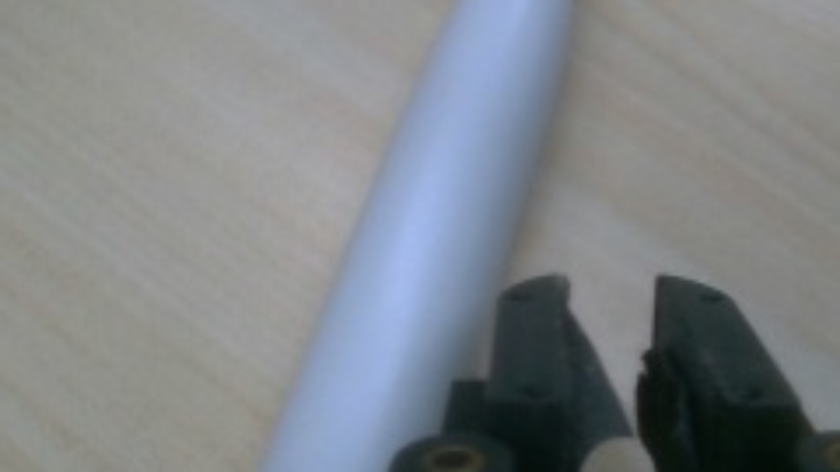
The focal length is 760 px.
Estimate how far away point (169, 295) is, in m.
0.136
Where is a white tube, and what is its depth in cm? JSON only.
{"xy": [407, 312], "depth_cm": 11.4}
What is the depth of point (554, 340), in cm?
8.5
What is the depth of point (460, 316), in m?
0.113
